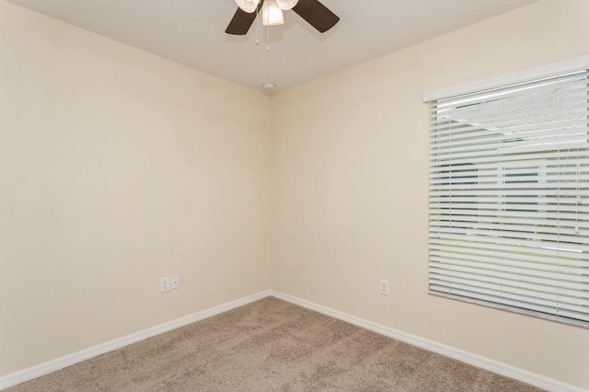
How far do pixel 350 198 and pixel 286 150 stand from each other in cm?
100

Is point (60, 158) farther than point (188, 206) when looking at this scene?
No

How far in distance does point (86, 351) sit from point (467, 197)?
2.98 m

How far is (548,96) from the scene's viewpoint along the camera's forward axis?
189cm

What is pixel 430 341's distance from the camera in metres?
2.35

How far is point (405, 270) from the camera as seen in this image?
2.50m

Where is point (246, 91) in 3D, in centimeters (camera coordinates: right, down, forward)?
(-53, -115, 336)

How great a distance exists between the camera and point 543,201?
1909 millimetres

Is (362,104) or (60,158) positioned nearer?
(60,158)

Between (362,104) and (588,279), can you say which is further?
(362,104)

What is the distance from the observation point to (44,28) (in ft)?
6.74

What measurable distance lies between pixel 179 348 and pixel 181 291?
0.53 m

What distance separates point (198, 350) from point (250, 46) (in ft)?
7.98

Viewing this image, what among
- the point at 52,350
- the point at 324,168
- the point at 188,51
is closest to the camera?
the point at 52,350

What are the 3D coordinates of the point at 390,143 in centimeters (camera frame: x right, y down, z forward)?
(81, -45, 257)

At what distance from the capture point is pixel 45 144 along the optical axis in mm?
2061

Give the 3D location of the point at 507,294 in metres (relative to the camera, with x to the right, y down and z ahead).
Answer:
(1.43, 0.66, 2.05)

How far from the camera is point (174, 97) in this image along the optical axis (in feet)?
8.99

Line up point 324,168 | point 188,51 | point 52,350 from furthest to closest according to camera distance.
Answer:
point 324,168, point 188,51, point 52,350

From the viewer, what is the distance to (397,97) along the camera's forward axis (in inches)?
99.8

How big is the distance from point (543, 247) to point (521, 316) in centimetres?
47

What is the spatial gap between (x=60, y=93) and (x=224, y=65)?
130 cm

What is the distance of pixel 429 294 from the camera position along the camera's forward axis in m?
2.37
